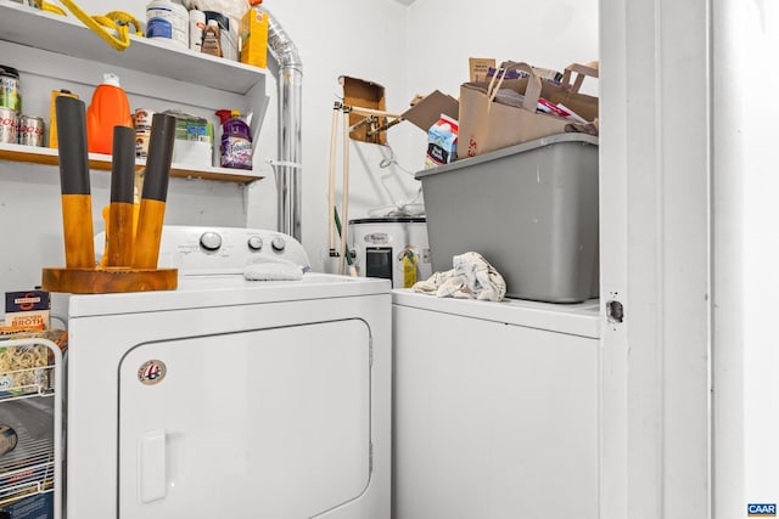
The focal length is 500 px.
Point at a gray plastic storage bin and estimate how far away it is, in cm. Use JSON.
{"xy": [522, 216], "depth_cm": 112.6}
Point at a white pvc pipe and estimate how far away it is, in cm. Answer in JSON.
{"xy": [345, 193], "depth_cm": 190.8}
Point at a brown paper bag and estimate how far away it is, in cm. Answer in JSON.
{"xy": [517, 112], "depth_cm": 113.9}
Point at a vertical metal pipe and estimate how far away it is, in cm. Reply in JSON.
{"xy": [287, 128], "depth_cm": 193.1}
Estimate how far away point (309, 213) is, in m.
2.087
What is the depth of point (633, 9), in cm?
79.7
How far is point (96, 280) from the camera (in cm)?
93.1
